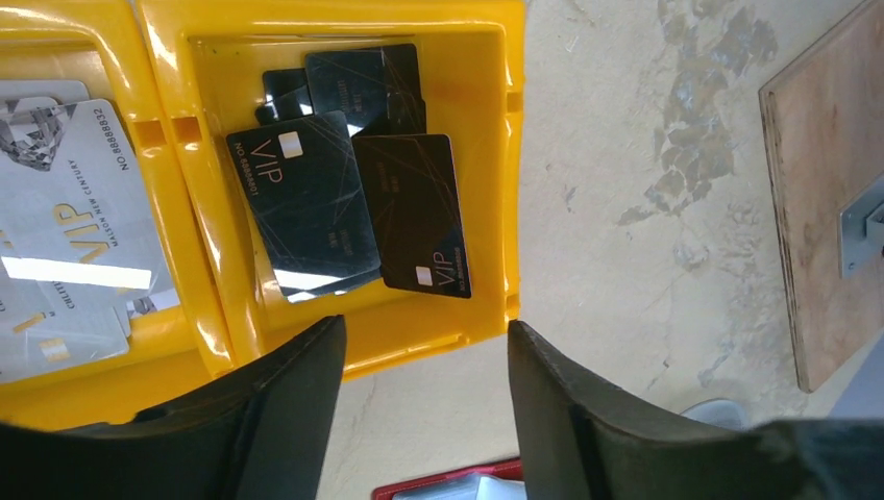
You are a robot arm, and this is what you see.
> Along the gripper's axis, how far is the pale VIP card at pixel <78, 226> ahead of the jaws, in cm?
5.4 cm
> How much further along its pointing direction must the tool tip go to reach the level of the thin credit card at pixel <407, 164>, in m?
0.086 m
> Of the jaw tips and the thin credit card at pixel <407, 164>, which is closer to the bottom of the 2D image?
The jaw tips
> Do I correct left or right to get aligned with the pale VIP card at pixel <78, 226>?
Left
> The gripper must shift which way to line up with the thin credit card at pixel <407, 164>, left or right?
Left
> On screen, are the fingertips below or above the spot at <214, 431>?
Above
